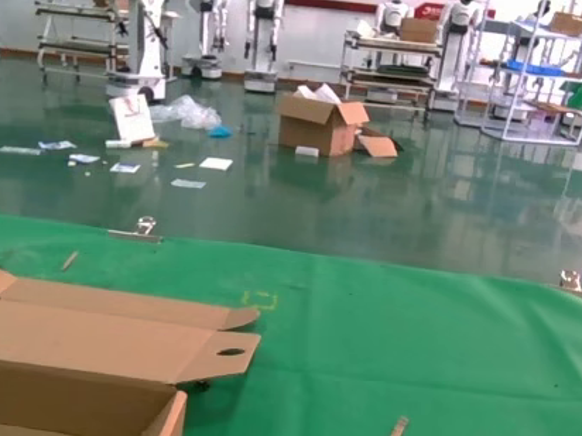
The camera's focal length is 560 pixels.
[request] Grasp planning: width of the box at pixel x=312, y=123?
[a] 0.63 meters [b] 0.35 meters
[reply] [b] 0.35 meters
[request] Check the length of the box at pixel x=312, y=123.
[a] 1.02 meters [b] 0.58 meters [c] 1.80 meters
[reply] [b] 0.58 meters
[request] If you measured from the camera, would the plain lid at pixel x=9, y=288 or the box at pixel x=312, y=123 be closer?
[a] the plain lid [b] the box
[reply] [a] the plain lid
